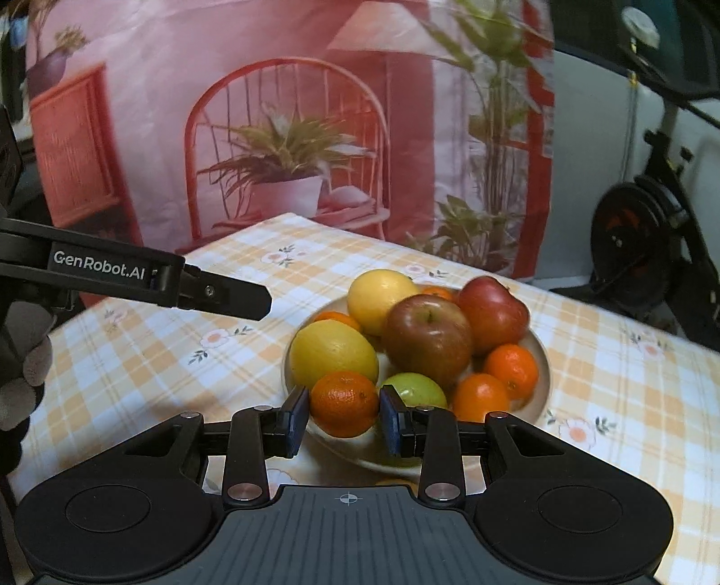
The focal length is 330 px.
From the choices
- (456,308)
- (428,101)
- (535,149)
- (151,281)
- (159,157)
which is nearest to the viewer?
(151,281)

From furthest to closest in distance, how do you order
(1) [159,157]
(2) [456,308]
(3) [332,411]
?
(1) [159,157]
(2) [456,308]
(3) [332,411]

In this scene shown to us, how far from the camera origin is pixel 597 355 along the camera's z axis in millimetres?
244

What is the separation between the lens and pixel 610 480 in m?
0.046

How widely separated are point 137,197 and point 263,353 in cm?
50.0

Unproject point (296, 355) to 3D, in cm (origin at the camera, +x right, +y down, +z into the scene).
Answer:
(-3.1, 2.6, 21.6)

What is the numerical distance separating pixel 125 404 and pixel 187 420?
216 mm

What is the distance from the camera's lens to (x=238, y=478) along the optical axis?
0.061 m

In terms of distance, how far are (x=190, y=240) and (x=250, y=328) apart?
0.421m

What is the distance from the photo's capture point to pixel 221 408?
237 mm

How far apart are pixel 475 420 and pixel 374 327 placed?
109mm

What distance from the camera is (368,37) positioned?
1.601 ft

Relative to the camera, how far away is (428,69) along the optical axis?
55.0 cm

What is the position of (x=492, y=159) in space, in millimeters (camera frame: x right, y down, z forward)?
(359, -376, 695)

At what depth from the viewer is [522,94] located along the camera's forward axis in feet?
1.998

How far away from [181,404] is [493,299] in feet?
0.829

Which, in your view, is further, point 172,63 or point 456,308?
point 172,63

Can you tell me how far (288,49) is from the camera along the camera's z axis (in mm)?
473

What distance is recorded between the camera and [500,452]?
6.9cm

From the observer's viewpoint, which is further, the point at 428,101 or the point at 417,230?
the point at 417,230

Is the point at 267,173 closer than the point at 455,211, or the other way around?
the point at 267,173

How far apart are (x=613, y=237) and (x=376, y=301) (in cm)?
123.2

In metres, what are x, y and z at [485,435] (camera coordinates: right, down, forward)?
(0.040, 0.035, 0.086)
